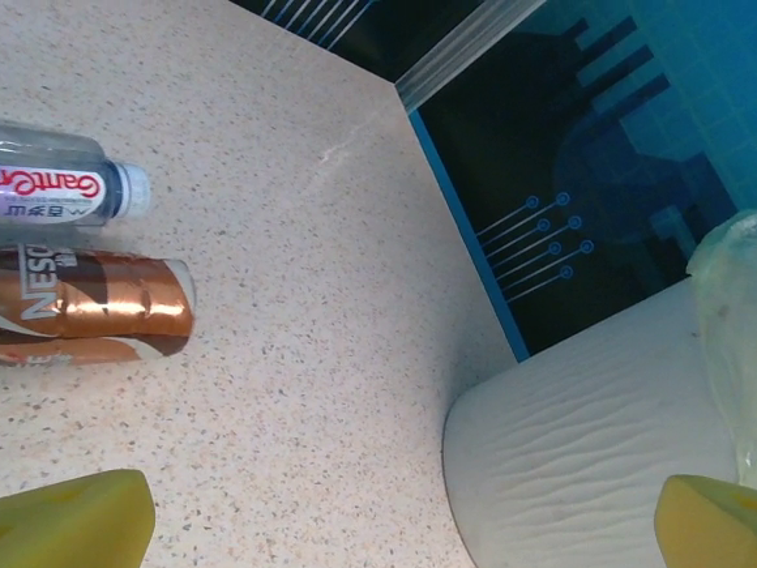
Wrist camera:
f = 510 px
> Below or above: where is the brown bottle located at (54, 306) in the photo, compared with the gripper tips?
In the photo, the brown bottle located at (54, 306) is above the gripper tips.
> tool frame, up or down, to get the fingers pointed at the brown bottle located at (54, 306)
Go down.
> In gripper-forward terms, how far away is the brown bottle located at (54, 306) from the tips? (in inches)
Around 5.0in to go.
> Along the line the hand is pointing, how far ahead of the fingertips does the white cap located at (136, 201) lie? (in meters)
0.221m from the fingertips.
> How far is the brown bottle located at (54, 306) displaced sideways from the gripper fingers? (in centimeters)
It's 15.2cm to the left.
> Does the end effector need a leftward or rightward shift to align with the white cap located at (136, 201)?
Going by the photo, left.
